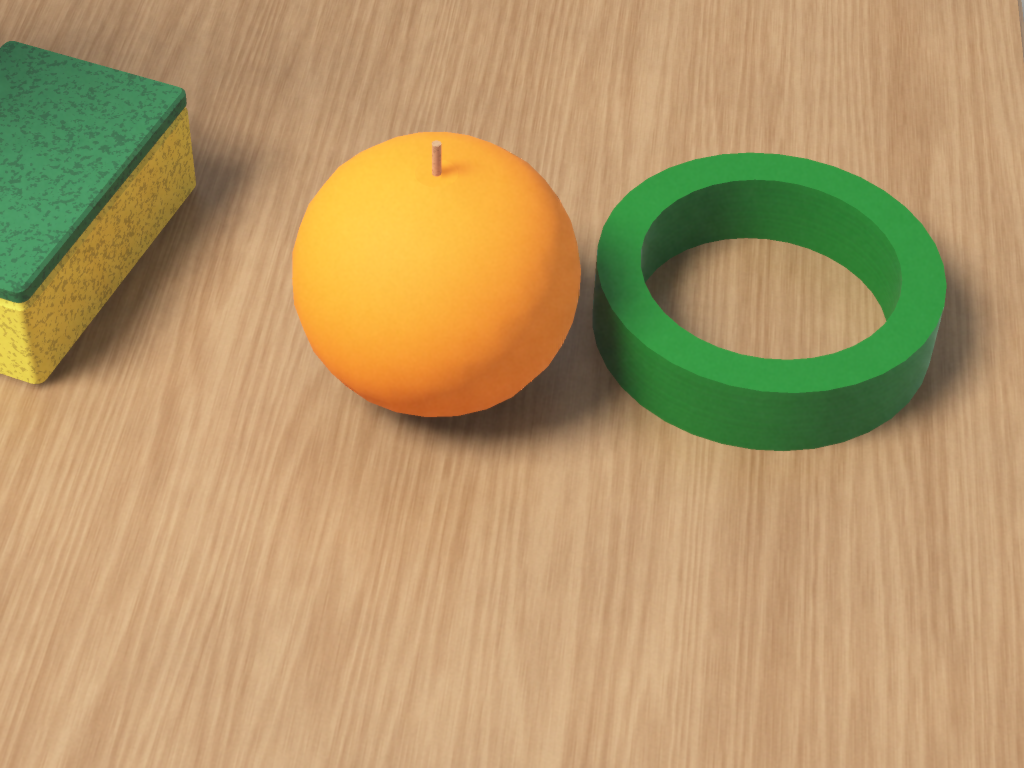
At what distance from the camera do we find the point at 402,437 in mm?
566

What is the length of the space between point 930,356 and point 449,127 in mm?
178

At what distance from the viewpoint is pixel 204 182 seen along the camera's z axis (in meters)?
0.638

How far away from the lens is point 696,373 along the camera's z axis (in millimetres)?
553

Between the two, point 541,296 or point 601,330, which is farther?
point 601,330

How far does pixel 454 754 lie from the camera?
1.623 ft

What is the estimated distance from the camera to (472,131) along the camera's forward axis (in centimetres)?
65.9

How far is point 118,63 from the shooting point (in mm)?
679

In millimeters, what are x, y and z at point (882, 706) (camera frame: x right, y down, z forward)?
(94, 82, 508)

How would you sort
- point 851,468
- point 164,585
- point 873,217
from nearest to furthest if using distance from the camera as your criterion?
point 164,585 → point 851,468 → point 873,217

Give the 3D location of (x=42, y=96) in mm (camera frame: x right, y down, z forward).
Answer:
(-141, -86, 604)

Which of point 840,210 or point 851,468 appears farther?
point 840,210

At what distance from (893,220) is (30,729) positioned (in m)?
0.287

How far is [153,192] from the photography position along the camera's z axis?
60.6 cm

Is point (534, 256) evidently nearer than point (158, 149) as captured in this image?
Yes

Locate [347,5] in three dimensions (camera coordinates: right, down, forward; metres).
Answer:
(-0.058, -0.133, 0.705)

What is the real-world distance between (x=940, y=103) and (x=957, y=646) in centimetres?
22.6

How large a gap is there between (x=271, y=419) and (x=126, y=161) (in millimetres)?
88

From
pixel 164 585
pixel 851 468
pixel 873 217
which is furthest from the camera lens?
pixel 873 217

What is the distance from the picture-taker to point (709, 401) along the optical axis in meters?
0.558

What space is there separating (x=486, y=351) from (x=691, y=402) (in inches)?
2.64

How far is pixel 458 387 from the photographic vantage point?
53.5 cm

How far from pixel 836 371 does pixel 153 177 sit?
211 mm
